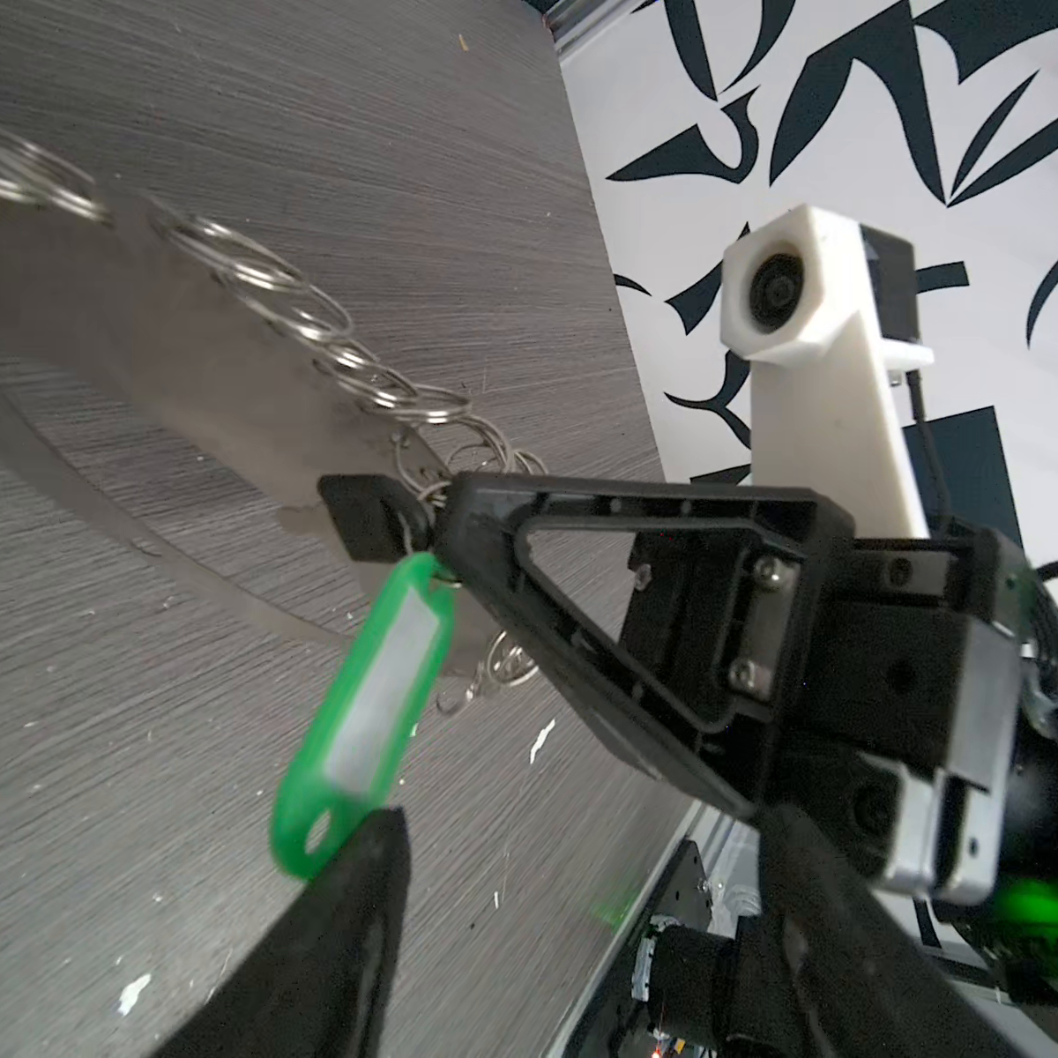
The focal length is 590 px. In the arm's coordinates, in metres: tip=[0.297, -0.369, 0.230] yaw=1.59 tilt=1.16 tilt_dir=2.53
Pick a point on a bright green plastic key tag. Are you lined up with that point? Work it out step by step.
Bright green plastic key tag: pixel (336, 784)
Where the gripper would land if it went straight down: (572, 847)
Gap right in the image ≈ -0.029 m
Gap up in the image ≈ 0.010 m
Image right, in the arm's axes = (cos(yaw), sin(yaw)) = (cos(1.59), sin(1.59)) = (-0.019, 1.000)
Image up, in the arm's axes = (-sin(yaw), cos(yaw)) = (-1.000, -0.019)
Move = gap right * image right + gap up * image up = -0.029 * (-0.019, 1.000) + 0.010 * (-1.000, -0.019) = (-0.009, -0.029) m
New position = tip + move = (0.297, -0.369) + (-0.009, -0.029) = (0.288, -0.398) m
Length of the move = sqrt((-0.009)^2 + (-0.029)^2) = 0.030 m
Lined up (within 0.02 m)? 0.030 >= 0.02, so no
